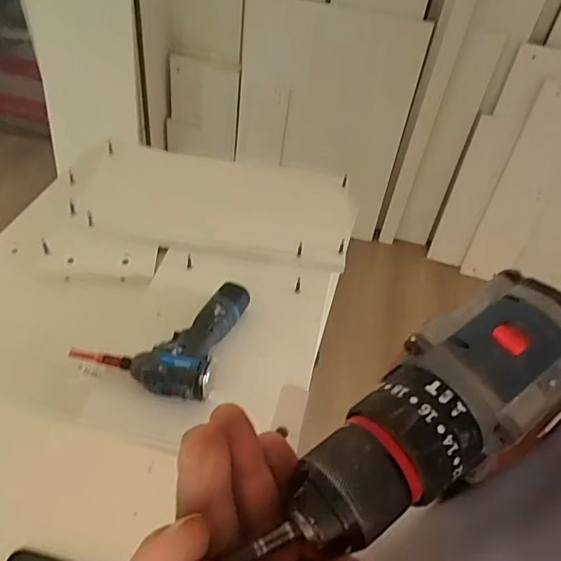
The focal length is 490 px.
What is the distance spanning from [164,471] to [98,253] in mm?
518

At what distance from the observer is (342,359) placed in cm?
219.1

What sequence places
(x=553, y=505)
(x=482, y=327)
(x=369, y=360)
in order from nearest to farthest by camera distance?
(x=482, y=327) < (x=553, y=505) < (x=369, y=360)

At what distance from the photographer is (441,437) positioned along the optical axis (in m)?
0.189

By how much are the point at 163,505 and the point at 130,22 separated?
1.755 m

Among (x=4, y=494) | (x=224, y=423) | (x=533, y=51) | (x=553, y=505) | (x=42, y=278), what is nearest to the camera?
(x=224, y=423)

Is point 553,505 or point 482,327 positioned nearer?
point 482,327

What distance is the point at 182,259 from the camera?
2.795 ft

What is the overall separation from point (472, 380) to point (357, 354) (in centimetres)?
206.4

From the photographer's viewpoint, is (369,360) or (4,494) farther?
(369,360)

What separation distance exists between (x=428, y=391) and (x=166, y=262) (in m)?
0.698

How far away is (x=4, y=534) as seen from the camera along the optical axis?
1.262ft

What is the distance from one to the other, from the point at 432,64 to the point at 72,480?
4.315ft

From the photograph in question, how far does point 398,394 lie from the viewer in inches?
7.88

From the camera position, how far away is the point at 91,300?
2.681ft

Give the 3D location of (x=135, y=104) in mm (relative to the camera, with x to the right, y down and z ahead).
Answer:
(-576, -699, 1951)

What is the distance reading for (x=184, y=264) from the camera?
84.5 centimetres

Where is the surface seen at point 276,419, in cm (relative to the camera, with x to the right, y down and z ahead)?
(-0.2, 8.4, 29.7)

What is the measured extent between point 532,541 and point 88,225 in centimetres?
80.9

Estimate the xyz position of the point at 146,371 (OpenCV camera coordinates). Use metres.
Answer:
(-0.175, 0.118, 0.639)

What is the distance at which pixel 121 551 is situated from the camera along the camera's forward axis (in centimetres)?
38.1

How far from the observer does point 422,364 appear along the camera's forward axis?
21.1 cm

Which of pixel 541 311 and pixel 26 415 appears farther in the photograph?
pixel 26 415
